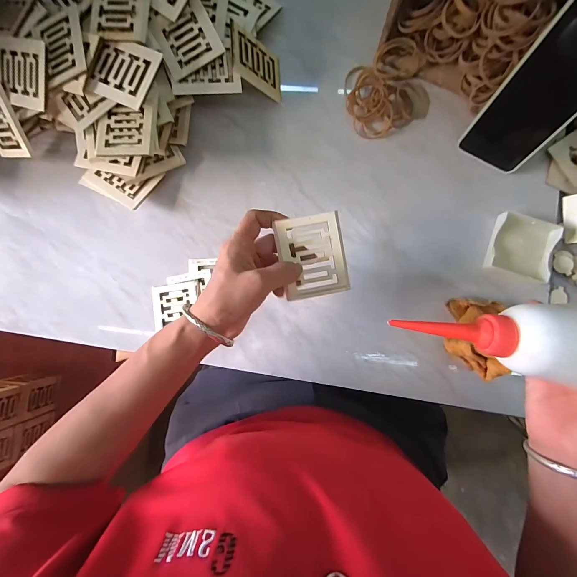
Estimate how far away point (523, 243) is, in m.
0.369
